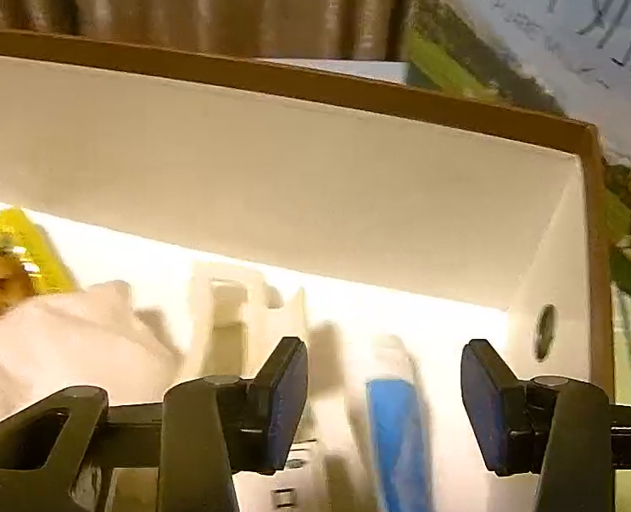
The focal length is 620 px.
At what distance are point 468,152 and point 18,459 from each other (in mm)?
169

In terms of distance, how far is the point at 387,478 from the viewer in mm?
225

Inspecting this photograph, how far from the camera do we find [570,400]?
8.7 centimetres

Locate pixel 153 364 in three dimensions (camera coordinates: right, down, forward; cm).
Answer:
(-5.8, 3.9, 21.9)

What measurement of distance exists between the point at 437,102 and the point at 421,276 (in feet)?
0.315

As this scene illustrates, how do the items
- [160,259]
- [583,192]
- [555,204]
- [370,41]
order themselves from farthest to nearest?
[370,41] > [160,259] > [555,204] > [583,192]

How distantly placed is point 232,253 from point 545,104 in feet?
0.533

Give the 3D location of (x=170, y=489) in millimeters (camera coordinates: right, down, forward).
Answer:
(-17, 27, 70)

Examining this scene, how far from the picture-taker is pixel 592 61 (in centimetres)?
24.2

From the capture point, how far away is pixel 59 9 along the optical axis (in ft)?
4.250

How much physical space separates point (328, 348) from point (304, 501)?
8.1 centimetres

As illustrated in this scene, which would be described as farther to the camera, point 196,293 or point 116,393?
point 196,293

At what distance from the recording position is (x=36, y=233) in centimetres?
28.5

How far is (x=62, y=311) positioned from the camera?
22.6 centimetres

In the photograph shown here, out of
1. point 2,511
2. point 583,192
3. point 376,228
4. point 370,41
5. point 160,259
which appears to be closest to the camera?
point 2,511

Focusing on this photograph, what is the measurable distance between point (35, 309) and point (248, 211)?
0.315ft

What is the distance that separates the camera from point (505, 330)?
27.4cm

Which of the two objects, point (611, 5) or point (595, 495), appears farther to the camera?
point (611, 5)

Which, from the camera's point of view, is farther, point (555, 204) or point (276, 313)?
point (276, 313)

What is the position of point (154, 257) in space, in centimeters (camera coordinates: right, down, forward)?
(-7.6, 0.1, 29.6)

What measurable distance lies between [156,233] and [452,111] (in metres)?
0.158

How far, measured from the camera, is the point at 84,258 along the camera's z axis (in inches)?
11.62

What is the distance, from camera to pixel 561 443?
2.98 inches
